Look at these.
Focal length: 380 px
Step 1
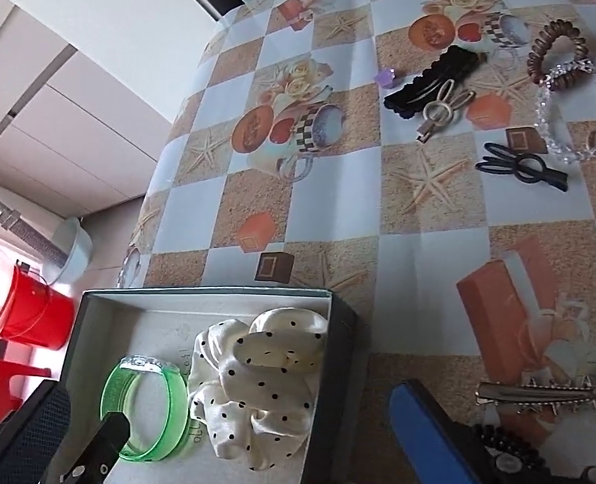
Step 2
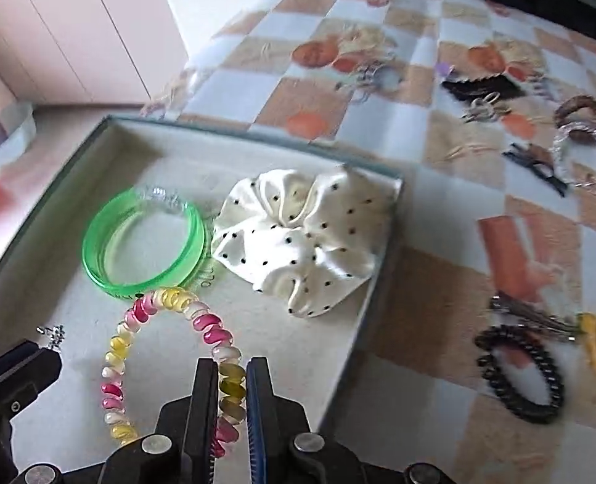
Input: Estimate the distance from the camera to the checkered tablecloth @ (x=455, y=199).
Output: 9.0 inches
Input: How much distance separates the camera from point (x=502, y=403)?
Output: 6.3 inches
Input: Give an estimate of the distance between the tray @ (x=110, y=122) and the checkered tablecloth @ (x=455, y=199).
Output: 9.5 inches
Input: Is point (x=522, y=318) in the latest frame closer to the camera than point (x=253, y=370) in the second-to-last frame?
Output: no
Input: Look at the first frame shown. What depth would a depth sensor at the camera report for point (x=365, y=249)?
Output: 8.4 inches
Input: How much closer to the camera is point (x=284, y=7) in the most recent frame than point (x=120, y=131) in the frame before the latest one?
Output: 22.7 inches
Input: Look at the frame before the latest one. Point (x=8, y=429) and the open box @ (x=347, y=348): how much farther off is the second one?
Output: 4.7 inches
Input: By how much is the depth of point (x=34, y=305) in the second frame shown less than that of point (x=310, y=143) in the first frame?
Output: 2.8 inches
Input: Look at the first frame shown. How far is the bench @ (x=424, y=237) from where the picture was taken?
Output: 7.8 inches
